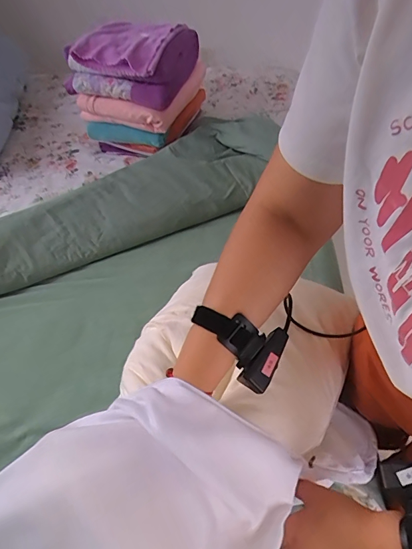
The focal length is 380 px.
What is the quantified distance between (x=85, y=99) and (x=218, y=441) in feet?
3.22

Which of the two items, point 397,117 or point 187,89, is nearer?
point 397,117

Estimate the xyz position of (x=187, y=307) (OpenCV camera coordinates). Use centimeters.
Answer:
(-2.9, 5.0, 58.3)

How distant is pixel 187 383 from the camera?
382 millimetres

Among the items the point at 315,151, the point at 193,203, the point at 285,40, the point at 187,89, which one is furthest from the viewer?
the point at 285,40

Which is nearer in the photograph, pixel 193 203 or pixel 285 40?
pixel 193 203

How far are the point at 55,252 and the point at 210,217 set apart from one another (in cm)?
38.4

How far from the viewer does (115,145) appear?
1117 mm

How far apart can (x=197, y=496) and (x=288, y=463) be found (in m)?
0.12

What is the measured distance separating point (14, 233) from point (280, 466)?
768mm

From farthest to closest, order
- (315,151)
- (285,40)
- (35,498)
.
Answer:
(285,40)
(35,498)
(315,151)

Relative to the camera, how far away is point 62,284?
0.88 meters

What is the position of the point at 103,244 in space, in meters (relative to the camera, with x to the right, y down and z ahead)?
(-0.242, -0.070, 0.903)

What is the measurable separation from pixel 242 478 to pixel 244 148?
90.3 cm

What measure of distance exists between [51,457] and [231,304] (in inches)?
9.13

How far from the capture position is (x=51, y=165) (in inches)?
43.81

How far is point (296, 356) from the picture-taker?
1.729 feet

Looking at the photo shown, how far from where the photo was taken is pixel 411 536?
1.077 feet

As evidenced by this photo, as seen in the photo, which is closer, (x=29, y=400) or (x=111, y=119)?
(x=29, y=400)

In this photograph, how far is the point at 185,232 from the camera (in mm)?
954

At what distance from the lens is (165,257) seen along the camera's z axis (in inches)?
35.65

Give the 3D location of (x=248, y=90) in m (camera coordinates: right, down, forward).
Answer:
(0.153, -0.660, 1.363)

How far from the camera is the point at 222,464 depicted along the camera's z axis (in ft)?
1.19
